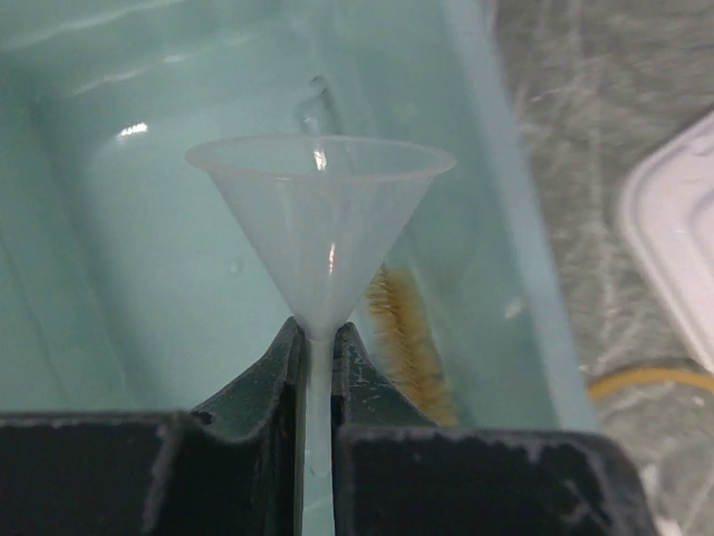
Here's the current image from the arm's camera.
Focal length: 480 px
What depth would a depth sensor at the camera report for the spot at pixel (x=679, y=344)?
1: 30.5 centimetres
2: 14.6 centimetres
3: 7.0 centimetres
1
What depth would a depth sensor at the camera report for the spot at pixel (x=326, y=240)?
1: 117.2 centimetres
2: 14.7 centimetres
3: 58.6 centimetres
4: 29.3 centimetres
2
What depth would a depth sensor at the camera report for the spot at pixel (x=146, y=239)?
1: 18.1 centimetres
2: 8.7 centimetres
3: 26.1 centimetres
4: 12.5 centimetres
3
What depth would a depth sensor at the camera report for the spot at pixel (x=311, y=155)?
1: 31.2 centimetres
2: 16.0 centimetres
3: 8.2 centimetres
4: 60.7 centimetres
2
What depth would a depth sensor at the camera report for the spot at pixel (x=269, y=386)?
1: 9.1 centimetres
2: 16.3 centimetres
1
What depth would a depth sensor at the camera report for the spot at pixel (x=441, y=108)?
1: 15.2 centimetres
2: 32.0 centimetres
1
What's the depth to the spot at pixel (x=135, y=303)?
1: 49.3 centimetres
2: 26.3 centimetres
2
